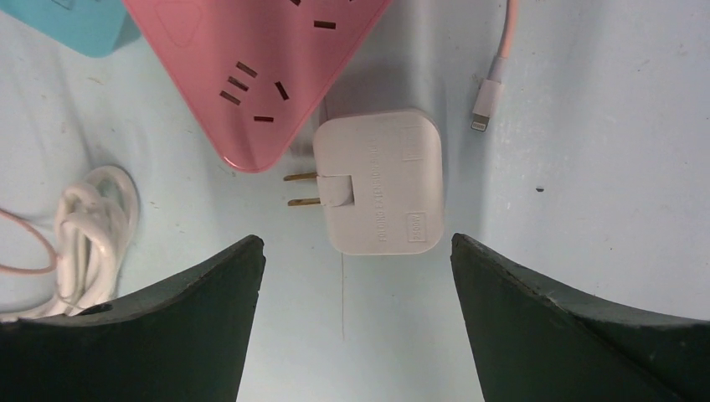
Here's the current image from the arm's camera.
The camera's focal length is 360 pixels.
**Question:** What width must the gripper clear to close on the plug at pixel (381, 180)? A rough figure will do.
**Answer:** approx. 55 mm

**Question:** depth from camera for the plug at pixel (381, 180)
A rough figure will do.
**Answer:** approx. 156 mm

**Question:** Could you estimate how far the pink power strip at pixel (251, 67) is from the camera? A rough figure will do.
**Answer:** approx. 126 mm

